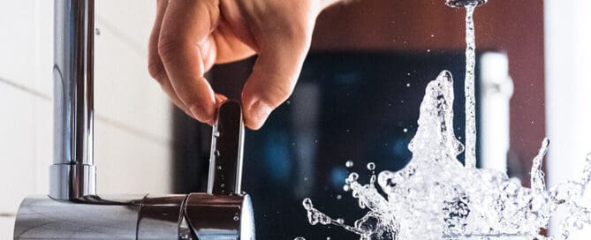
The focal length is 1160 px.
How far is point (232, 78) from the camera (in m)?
1.047
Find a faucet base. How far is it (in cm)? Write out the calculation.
Location: (71, 181)
Edge pixels: (49, 183), (95, 178)
Size in pixels = √((95 − 49)² + (183 − 178)²) = 46 px
Real size ≈ 3.0 cm
Depth = focal length × real size / size in pixels = 1160 × 3.0 / 46 = 75.7 cm
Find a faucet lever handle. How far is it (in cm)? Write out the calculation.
Location: (226, 150)
Edge pixels: (223, 194), (231, 100)
Size in pixels = √((231 − 223)² + (194 − 100)²) = 94 px
Real size ≈ 6.2 cm
Depth = focal length × real size / size in pixels = 1160 × 6.2 / 94 = 76.5 cm
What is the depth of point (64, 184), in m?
0.746
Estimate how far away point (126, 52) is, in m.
1.017
